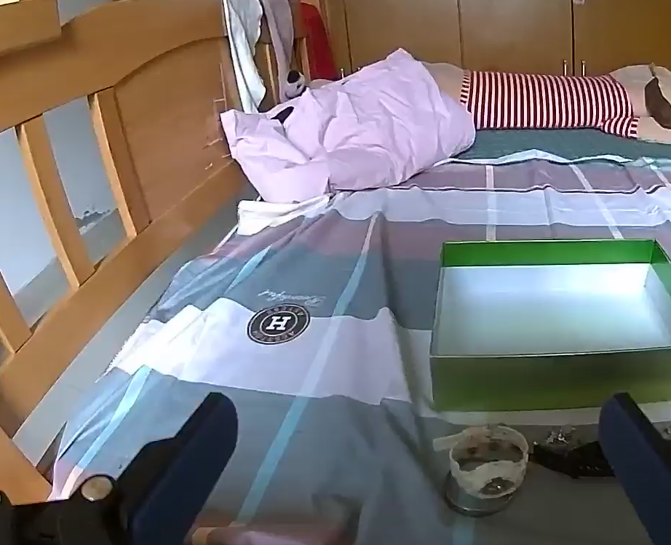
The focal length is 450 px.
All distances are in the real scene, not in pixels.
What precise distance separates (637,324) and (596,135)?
2.804ft

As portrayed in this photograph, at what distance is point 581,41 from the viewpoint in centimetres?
117.8

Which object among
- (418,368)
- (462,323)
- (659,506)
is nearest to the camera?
(659,506)

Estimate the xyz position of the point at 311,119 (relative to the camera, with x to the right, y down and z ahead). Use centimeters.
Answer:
(-5.7, -32.0, 90.8)

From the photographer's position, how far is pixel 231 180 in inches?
35.92

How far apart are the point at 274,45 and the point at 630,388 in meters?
1.08

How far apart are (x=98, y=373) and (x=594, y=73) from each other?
5.205 ft

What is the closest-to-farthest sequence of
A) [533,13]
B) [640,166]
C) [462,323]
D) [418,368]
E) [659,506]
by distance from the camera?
[659,506]
[418,368]
[462,323]
[640,166]
[533,13]

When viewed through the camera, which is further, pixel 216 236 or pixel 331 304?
pixel 216 236

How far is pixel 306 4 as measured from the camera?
1.27 metres

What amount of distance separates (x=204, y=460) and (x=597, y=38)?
63.19 inches

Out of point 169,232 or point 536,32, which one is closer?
point 169,232

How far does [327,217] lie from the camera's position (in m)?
0.78

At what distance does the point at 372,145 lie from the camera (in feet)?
2.93

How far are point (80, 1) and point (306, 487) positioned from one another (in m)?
2.29

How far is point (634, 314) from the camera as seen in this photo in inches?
17.53

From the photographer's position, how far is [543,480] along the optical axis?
0.31 metres

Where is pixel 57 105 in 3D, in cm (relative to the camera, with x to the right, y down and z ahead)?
(-37.2, -20.9, 47.1)

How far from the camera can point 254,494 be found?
1.171 feet

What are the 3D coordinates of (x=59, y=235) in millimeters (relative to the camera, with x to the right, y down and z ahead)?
(-366, -46, 504)

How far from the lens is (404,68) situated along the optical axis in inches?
39.99

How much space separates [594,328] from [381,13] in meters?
1.30
